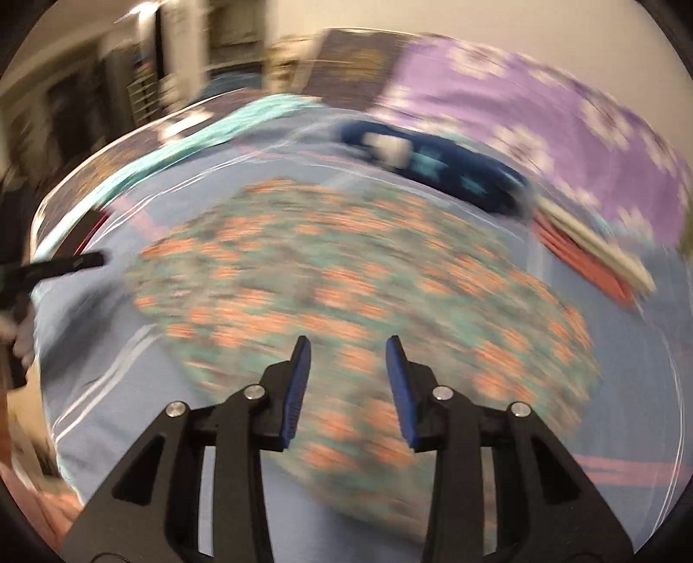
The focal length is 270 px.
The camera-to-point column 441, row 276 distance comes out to 25 centimetres.
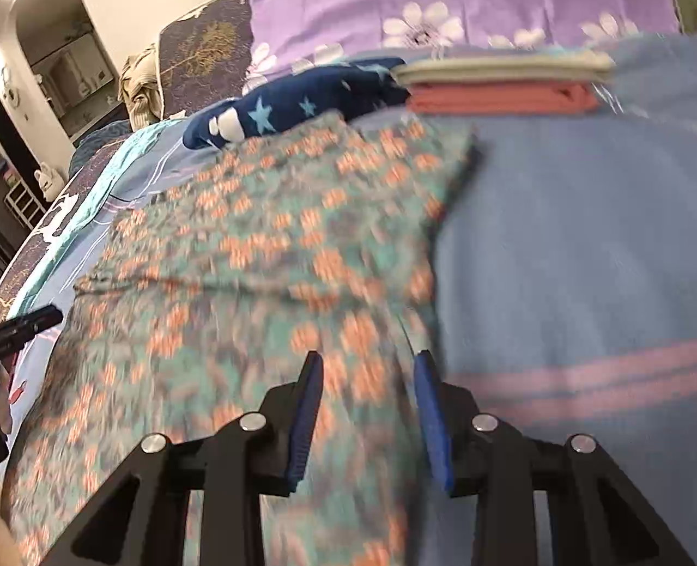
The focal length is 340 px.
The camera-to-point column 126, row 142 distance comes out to 76 centimetres.
